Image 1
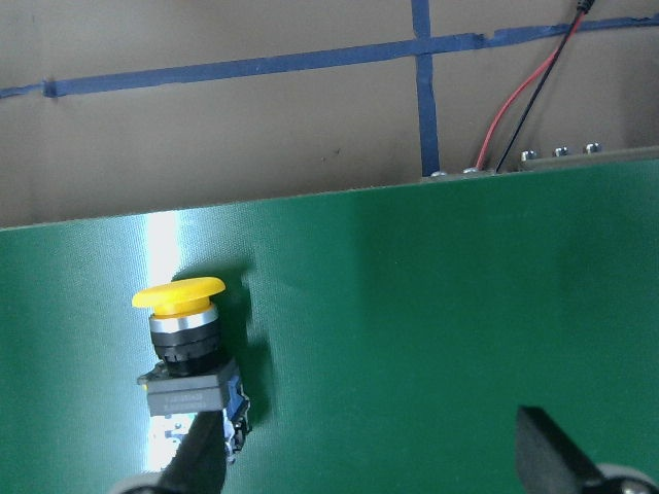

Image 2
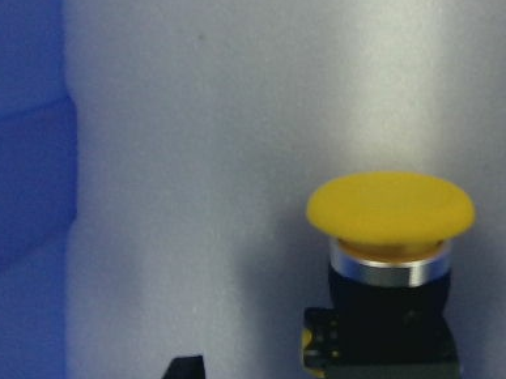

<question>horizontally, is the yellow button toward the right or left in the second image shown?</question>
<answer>right</answer>
